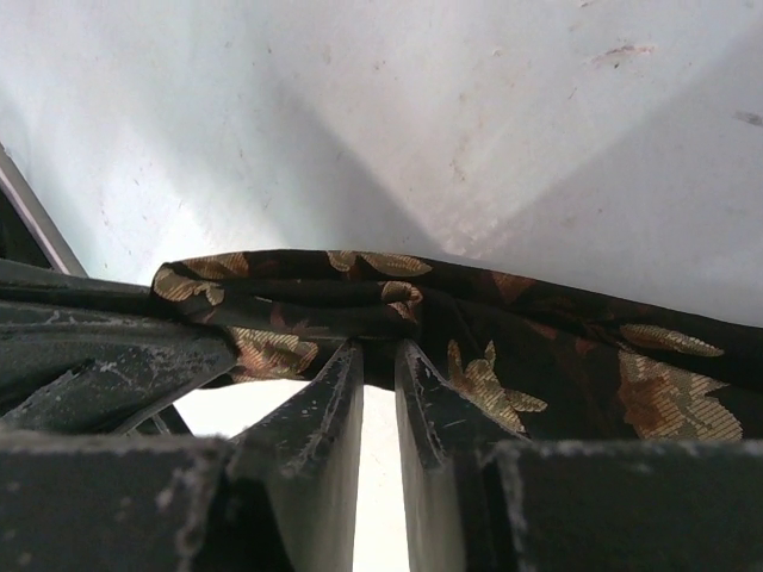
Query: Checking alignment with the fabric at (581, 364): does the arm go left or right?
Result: The fabric at (581, 364)? right.
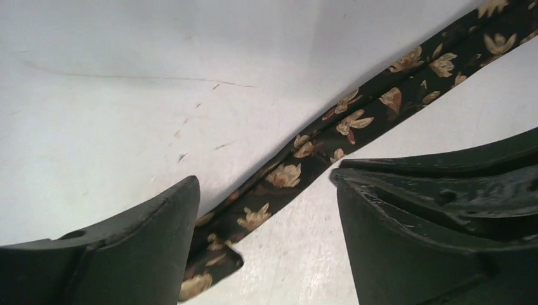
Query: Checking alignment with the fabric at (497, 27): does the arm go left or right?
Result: The fabric at (497, 27)? right.
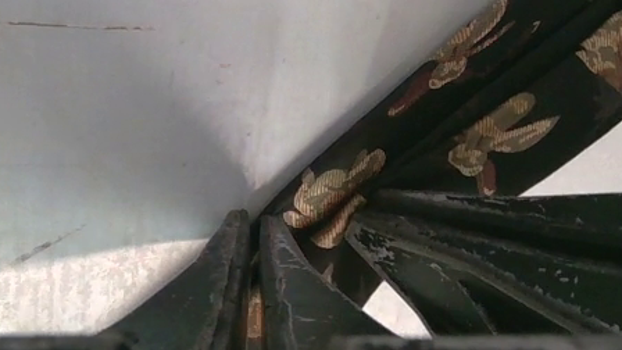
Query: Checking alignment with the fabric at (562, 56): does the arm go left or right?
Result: The fabric at (562, 56)? right.
